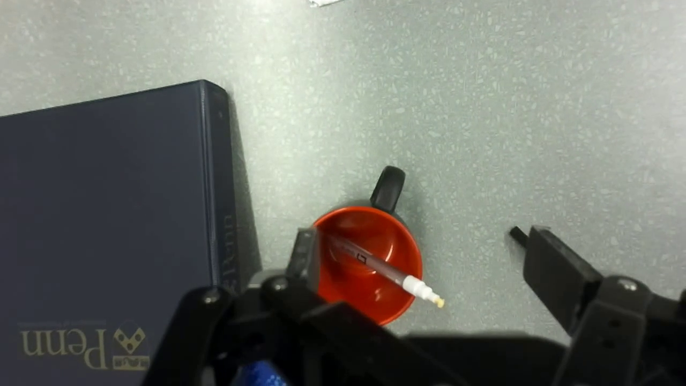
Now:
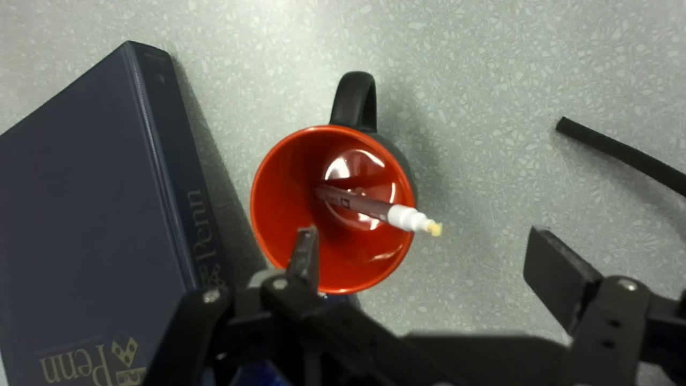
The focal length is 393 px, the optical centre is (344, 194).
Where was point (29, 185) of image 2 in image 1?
[57, 169]
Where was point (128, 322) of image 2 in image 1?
[140, 315]
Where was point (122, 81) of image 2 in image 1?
[191, 111]
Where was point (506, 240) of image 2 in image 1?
[458, 302]
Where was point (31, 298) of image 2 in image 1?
[28, 272]
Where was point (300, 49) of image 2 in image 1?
[341, 122]
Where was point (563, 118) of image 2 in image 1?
[515, 227]
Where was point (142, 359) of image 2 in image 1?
[147, 349]
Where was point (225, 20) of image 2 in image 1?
[284, 81]
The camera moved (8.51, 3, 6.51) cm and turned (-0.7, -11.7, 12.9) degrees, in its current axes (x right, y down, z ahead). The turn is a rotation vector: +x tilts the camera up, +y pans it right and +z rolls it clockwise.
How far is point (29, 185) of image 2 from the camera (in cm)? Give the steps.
Match in image 1: (57, 169)
Lens distortion: small
Corrected for the turn = (57, 169) rotated by (0.7, 11.7, -12.9) degrees = (166, 216)
Shift in x = 166 − 29 = 137 px
Pixels from centre = 166 − 344 = -178 px
Depth = (focal length × move right − pixels from centre × move ahead) ÷ shift = (393 × 8.51 − (-178) × 6.51) ÷ 137 = (3344.43 − (-1158.78)) ÷ 137 = 4503.21 ÷ 137 = 32.9 cm
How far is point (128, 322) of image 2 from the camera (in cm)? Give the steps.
Match in image 1: (140, 315)
Lens distortion: small
Corrected for the turn = (140, 315) rotated by (0.7, 11.7, -12.9) degrees = (261, 332)
Shift in x = 261 − 128 = 133 px
Pixels from centre = 261 − 344 = -83 px
Depth = (focal length × move right − pixels from centre × move ahead) ÷ shift = (393 × 8.51 − (-83) × 6.51) ÷ 133 = (3344.43 − (-540.33)) ÷ 133 = 3884.76 ÷ 133 = 29.2 cm
